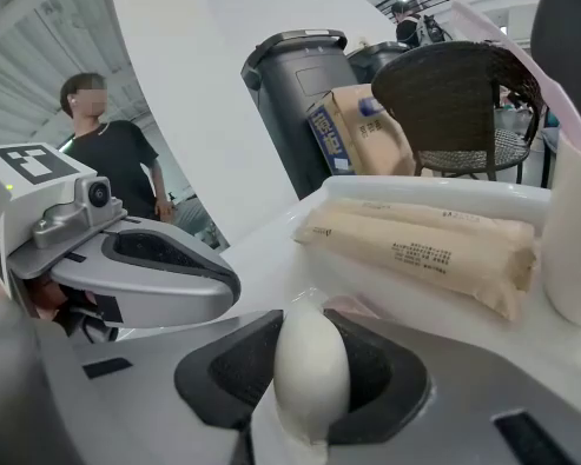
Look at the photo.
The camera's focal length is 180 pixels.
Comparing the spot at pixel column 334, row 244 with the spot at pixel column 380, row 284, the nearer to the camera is the spot at pixel column 380, row 284.
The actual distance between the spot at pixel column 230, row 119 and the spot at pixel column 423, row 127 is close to 51.9 centimeters.
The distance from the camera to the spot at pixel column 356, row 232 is 14.1 centimeters.
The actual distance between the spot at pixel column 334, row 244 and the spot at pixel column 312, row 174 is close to 65.1 centimeters.
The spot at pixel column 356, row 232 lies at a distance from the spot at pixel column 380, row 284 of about 4.6 centimeters.
